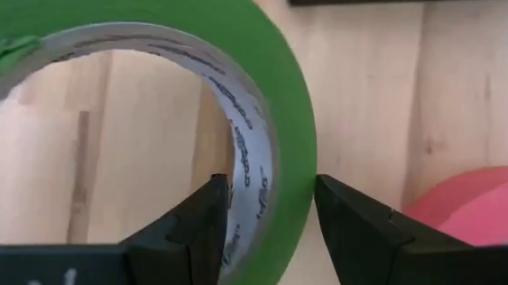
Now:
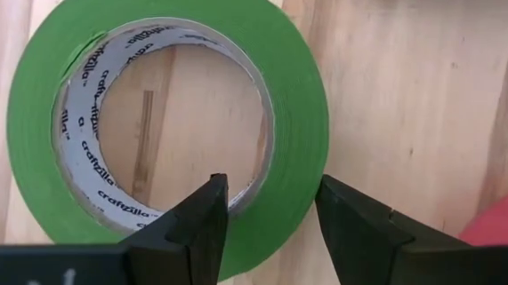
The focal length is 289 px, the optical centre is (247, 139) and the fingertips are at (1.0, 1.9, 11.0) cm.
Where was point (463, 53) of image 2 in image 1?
[376, 65]
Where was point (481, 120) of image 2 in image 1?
[398, 125]
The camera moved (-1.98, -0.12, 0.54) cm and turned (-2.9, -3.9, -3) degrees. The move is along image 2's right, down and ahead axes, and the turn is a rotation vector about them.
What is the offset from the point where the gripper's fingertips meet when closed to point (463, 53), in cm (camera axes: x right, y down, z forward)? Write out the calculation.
Same point in image 1: (376, 65)
Lens distortion: small
Without the rotation = (376, 65) rotated by (2.9, 3.9, 3) degrees = (407, 54)
Parallax in x = 407 - 463 = -56 px
Pixels from centre = 407 - 247 = 160 px
Depth = (focal length × move right - pixels from centre × move ahead) / parallax = (289 × (-1.98) - 160 × 0.54) / (-56) = (-572.22 - 86.4) / (-56) = -658.62 / (-56) = 11.8 cm
Right of the camera = (x - centre x) × depth / focal length = (463 - 247) × 11.8 / 289 = 8.8 cm
Down from the camera = (y - centre y) × depth / focal length = (53 - 139) × 11.8 / 289 = -3.5 cm
Offset = (right, down, depth) - fingertips = (8.8, -3.5, 11.8) - (1.0, 1.9, 11.0) = (7.8, -5.4, 0.8) cm
Between the fingers? no
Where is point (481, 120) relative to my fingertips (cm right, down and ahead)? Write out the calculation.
Same point in image 1: (398, 125)
Lens distortion: small
Without the rotation = (398, 125) rotated by (2.9, 3.9, 3) degrees = (425, 118)
Parallax in x = 425 - 481 = -56 px
Pixels from centre = 425 - 247 = 178 px
Depth = (focal length × move right - pixels from centre × move ahead) / parallax = (289 × (-1.98) - 178 × 0.54) / (-56) = (-572.22 - 96.12) / (-56) = -668.34 / (-56) = 11.9 cm
Right of the camera ≈ 9.8 cm
Down from the camera ≈ -0.8 cm
Offset = (right, down, depth) - fingertips = (9.8, -0.8, 11.9) - (1.0, 1.9, 11.0) = (8.8, -2.7, 0.9) cm
Between the fingers? no
